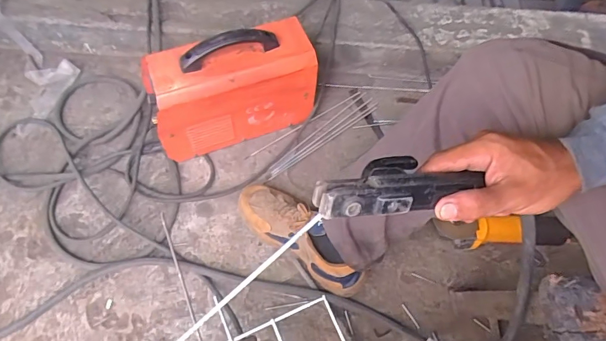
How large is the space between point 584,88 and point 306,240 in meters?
0.452

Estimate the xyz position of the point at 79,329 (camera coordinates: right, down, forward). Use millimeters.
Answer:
(-413, 293, 736)

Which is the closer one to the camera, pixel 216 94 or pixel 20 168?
pixel 216 94

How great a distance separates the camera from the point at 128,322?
2.434 ft

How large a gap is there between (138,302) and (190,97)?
0.394m

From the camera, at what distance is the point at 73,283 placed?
756 millimetres

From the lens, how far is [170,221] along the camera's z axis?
822 millimetres

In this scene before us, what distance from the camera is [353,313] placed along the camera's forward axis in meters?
0.761

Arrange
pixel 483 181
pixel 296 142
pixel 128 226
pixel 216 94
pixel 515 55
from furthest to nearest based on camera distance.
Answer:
1. pixel 296 142
2. pixel 128 226
3. pixel 216 94
4. pixel 515 55
5. pixel 483 181

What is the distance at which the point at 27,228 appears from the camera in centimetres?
80.3

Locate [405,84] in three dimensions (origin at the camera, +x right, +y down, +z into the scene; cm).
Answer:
(24.7, -20.8, 98.8)

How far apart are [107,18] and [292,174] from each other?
0.554 meters

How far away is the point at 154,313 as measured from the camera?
749 mm

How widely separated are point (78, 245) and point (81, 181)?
13.5cm

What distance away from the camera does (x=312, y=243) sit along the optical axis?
2.303 feet

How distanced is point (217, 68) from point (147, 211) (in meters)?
0.334

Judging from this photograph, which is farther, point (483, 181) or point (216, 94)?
point (216, 94)

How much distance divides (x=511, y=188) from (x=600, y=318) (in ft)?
0.544

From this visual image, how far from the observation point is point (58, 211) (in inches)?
32.59

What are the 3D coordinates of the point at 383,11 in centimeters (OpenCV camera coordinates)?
(18.7, -37.1, 95.5)

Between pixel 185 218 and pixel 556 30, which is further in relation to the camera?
pixel 556 30

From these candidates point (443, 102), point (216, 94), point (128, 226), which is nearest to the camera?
point (443, 102)

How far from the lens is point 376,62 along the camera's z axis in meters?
0.963
